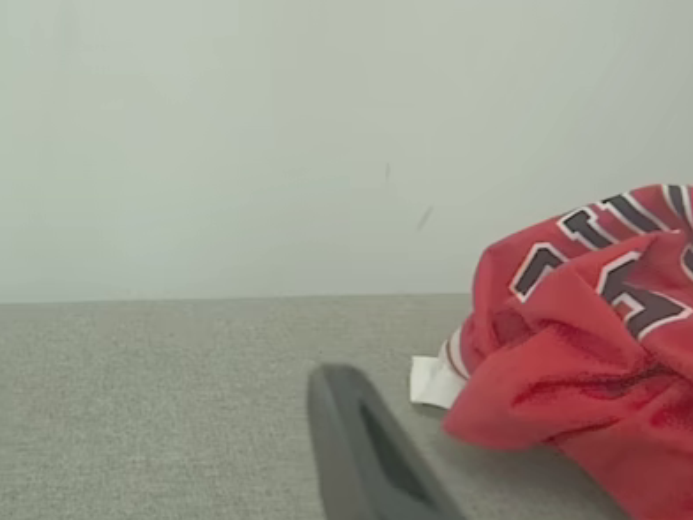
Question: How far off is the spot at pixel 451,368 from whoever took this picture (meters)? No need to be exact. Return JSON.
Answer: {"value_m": 0.39}

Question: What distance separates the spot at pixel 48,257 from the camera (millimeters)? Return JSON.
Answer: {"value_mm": 637}

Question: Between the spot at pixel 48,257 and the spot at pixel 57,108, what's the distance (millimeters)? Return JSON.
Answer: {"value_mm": 114}

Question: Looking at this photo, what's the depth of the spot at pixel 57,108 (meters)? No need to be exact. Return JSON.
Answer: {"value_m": 0.60}

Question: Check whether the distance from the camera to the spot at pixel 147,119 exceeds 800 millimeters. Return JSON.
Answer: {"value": false}

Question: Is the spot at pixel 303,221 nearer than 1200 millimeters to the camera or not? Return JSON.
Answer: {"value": true}

